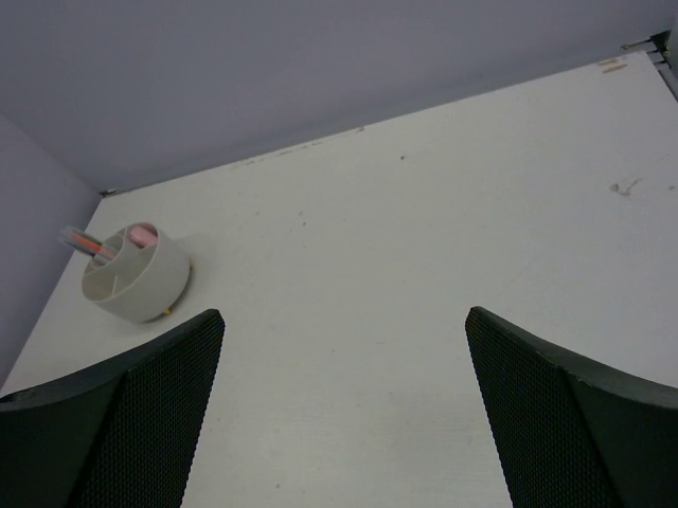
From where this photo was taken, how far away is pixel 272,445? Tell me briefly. Roughly 48.3cm from the viewpoint.
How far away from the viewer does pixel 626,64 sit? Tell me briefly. I'd estimate 60.5cm.
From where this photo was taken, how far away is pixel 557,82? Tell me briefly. I'd estimate 63.8cm.
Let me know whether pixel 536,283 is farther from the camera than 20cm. yes
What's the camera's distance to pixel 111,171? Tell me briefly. Looks like 94.9cm.
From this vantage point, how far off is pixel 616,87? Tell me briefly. Pixel 616,87 sits about 58.9cm away.
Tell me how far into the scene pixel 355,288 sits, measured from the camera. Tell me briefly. I'd estimate 56.3cm.
